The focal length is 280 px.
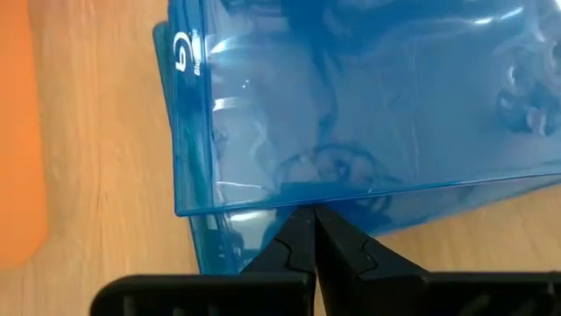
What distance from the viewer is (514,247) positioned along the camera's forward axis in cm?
13.2

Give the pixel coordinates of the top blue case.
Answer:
(289, 201)

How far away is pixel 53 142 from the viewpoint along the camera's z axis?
16.0 centimetres

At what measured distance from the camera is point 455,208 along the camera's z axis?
0.133 metres

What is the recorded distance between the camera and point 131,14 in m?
0.172

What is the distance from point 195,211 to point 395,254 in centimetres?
8.1

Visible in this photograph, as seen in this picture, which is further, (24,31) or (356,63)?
(24,31)

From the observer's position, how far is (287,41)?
0.138m

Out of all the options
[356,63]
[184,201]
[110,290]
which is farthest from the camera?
[356,63]

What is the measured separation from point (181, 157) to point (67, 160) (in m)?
0.085

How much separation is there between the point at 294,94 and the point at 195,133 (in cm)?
4.9

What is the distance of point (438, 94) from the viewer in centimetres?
14.0

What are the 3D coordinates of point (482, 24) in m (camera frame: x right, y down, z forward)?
(0.104, -0.071, 0.146)

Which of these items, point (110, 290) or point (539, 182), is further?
point (539, 182)

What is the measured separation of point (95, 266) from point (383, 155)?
0.509 feet

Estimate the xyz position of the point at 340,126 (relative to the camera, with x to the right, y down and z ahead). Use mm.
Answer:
(27, -16, 133)

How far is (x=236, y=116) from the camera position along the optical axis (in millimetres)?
130

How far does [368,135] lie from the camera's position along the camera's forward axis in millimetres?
133
